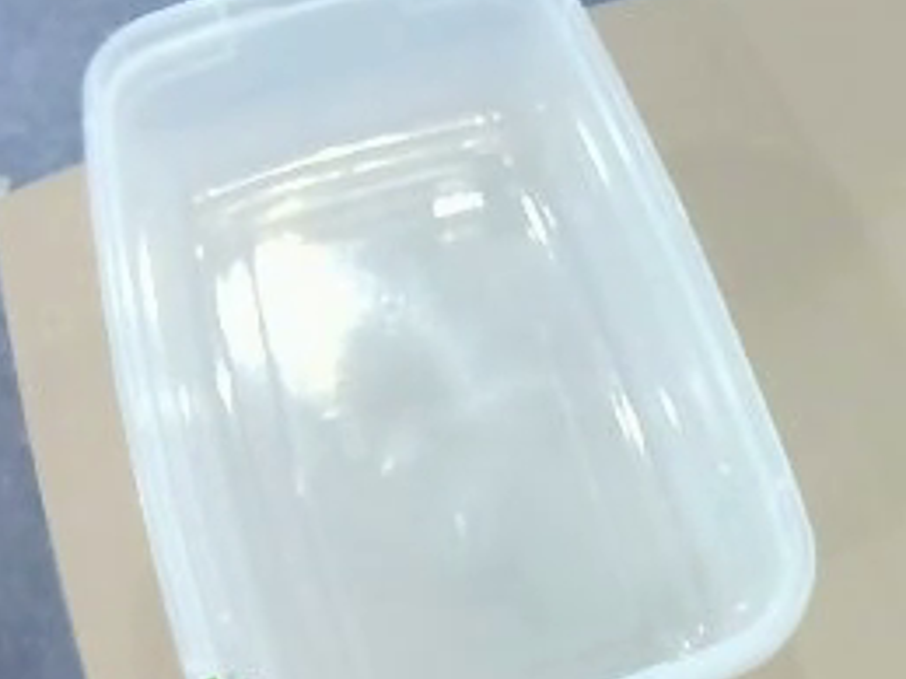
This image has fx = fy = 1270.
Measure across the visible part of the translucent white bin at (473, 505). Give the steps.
Real size ≈ 21.3 cm
Edges: (132, 450), (704, 264)
Size in the image = sqrt((704 - 132)^2 + (450 - 264)^2) = 601 px
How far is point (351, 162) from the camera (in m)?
0.595
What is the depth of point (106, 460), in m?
0.535
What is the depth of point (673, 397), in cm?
50.8
